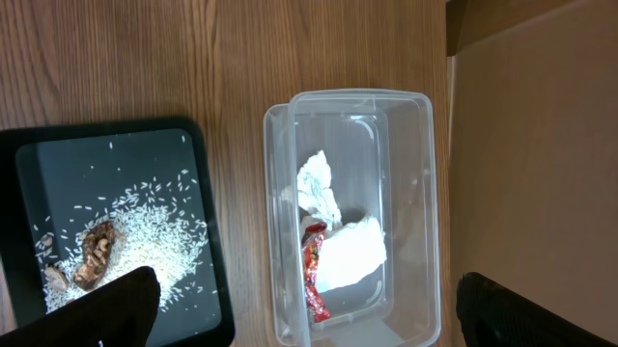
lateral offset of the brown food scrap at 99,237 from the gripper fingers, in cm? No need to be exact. left 22
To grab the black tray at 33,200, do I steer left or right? left
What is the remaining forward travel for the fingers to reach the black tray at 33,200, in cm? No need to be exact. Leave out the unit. 20
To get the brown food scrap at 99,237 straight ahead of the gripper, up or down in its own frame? down
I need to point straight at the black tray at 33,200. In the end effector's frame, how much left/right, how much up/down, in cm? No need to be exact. left 28, then down 9
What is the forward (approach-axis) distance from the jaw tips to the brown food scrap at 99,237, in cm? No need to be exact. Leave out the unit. 19
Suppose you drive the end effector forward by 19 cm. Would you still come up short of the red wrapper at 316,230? yes
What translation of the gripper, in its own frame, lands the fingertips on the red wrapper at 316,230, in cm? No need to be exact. right 1, then down 16, then forward 24
